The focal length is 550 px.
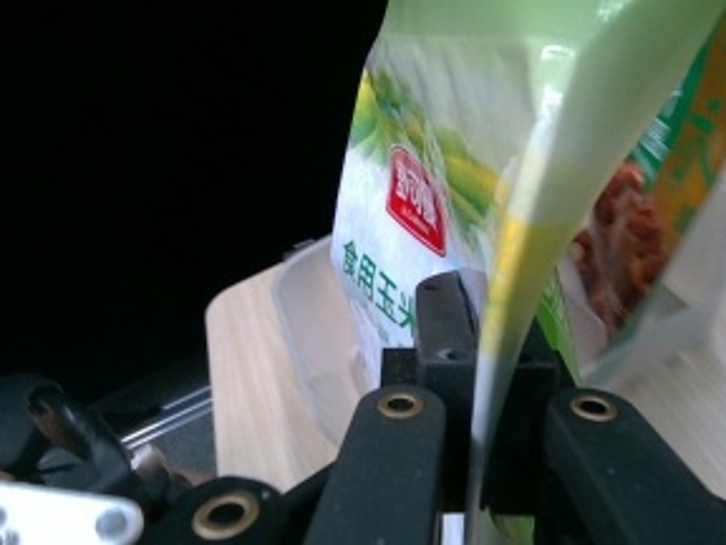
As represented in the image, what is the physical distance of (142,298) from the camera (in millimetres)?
1106

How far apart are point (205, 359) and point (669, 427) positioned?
1.085m

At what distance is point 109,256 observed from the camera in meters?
1.038

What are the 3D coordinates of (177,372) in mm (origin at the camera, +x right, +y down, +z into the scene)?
(-402, 218, 1237)

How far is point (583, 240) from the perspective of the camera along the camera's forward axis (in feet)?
1.242

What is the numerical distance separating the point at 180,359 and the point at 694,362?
1096mm

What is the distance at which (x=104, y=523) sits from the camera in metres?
0.136

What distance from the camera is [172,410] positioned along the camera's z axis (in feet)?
4.359

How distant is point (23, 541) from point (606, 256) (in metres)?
0.286

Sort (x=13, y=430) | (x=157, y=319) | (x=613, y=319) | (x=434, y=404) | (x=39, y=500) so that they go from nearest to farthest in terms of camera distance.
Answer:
(x=434, y=404), (x=39, y=500), (x=613, y=319), (x=13, y=430), (x=157, y=319)

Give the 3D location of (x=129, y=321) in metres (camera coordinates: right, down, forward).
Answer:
(-0.459, 0.098, 1.129)

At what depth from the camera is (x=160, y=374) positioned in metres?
1.229

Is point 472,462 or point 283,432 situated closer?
point 472,462

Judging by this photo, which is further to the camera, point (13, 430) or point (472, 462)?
point (13, 430)

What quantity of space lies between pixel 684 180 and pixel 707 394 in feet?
0.425

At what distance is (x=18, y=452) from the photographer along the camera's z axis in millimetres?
373

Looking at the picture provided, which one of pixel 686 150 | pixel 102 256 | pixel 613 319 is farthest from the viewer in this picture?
pixel 102 256

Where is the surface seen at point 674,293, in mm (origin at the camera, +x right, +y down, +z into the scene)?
(199, 14, 333)

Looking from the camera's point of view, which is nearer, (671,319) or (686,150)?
(686,150)

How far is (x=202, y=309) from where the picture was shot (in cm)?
115.7

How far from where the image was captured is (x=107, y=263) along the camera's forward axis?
1.046m

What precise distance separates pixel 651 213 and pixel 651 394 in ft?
0.359
